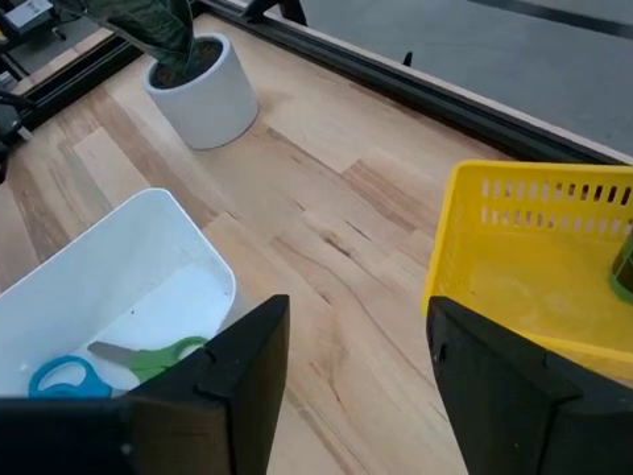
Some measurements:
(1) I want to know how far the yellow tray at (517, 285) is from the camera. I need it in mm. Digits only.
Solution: 274
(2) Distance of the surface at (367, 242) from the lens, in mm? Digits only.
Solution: 330
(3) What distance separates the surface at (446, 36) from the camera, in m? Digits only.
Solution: 1.844
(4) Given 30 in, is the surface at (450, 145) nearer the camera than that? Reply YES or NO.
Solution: YES
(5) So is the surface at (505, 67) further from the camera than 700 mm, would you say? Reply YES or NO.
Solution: YES
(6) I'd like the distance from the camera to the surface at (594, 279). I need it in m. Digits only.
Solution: 0.262
